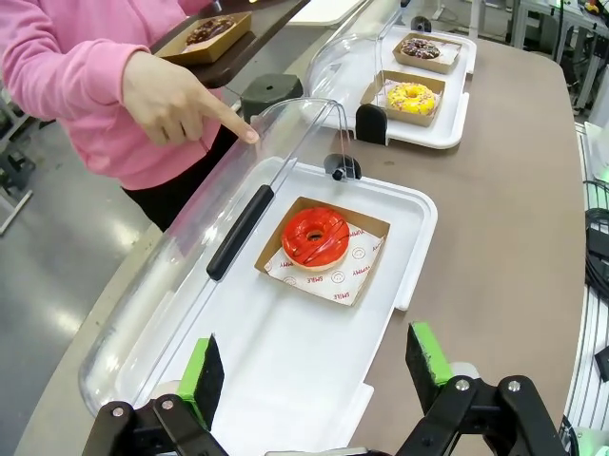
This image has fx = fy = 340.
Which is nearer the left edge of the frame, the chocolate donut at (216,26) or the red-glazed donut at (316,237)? The chocolate donut.
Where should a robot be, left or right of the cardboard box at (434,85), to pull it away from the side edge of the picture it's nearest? Left.
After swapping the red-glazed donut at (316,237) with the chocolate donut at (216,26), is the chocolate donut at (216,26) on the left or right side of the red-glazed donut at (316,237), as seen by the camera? Right.
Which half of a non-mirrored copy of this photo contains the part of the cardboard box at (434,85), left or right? Right.
